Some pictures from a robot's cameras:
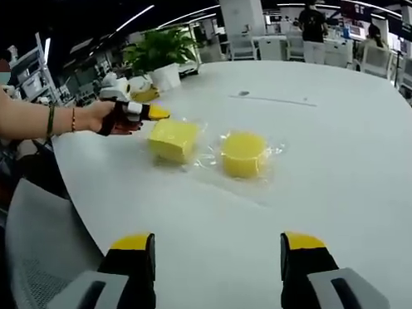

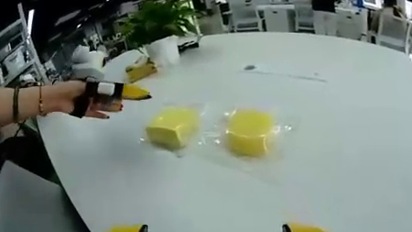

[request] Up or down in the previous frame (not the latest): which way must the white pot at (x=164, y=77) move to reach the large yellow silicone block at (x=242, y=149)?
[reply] Down.
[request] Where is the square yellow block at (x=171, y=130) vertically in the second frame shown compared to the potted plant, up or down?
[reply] Down.
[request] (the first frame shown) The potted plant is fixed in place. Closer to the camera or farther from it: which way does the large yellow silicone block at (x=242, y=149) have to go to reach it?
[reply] Farther.
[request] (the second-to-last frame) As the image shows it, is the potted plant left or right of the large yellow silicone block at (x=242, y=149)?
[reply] Left.
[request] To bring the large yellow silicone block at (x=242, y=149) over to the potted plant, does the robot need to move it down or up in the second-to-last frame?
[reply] Up.
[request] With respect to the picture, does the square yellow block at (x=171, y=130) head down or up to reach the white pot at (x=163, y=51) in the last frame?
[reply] Up.
